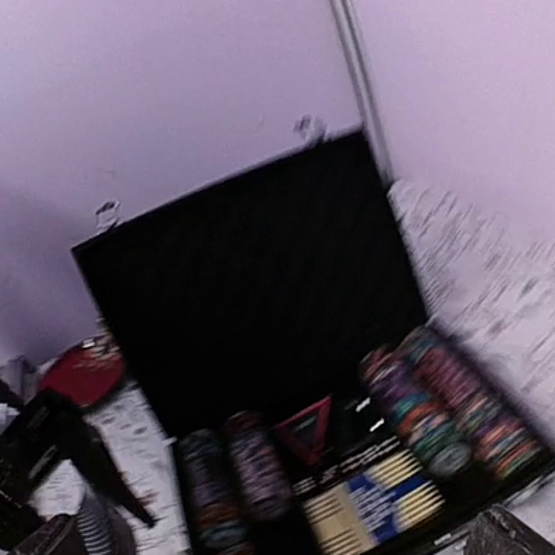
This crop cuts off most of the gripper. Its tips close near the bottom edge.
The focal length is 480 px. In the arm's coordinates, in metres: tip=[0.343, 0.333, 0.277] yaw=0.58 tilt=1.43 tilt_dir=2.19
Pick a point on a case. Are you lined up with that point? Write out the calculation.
Case: pixel (246, 295)
Spot straight below the gripper: below the image
Gap right in the image ≈ -0.064 m
Gap up in the image ≈ 0.323 m
Image right, in the arm's axes = (cos(yaw), sin(yaw)) = (cos(0.58), sin(0.58)) = (0.836, 0.548)
Image up, in the arm's axes = (-sin(yaw), cos(yaw)) = (-0.548, 0.836)
Move = gap right * image right + gap up * image up = -0.064 * (0.836, 0.548) + 0.323 * (-0.548, 0.836) = (-0.231, 0.235) m
Goal = tip + move = (0.343, 0.333) + (-0.231, 0.235) = (0.112, 0.568) m
Distance to move = sqrt((-0.231)^2 + 0.235^2) = 0.330 m
Lined up (within 0.02 m)? 0.330 >= 0.02, so no
